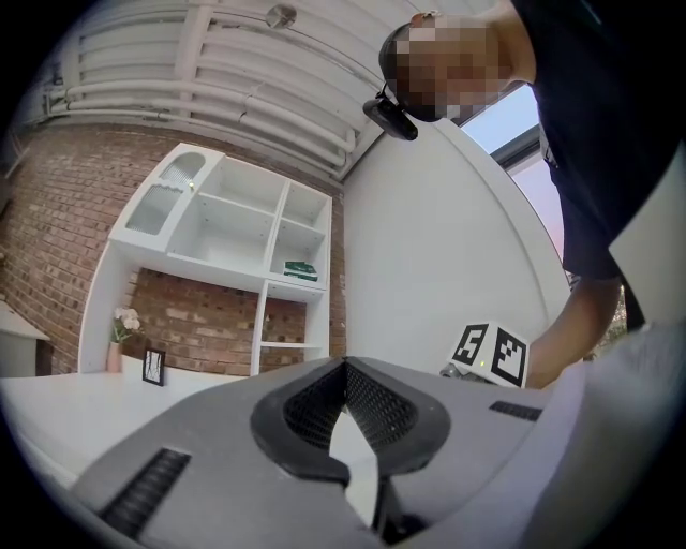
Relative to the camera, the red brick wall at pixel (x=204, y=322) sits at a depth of 0.647 meters.
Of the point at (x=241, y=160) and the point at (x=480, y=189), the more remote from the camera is the point at (x=241, y=160).
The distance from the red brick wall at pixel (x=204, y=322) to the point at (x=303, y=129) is 1.511 meters.
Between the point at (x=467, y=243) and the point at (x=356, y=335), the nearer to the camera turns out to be the point at (x=467, y=243).
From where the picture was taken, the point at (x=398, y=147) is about 1.048 meters away.
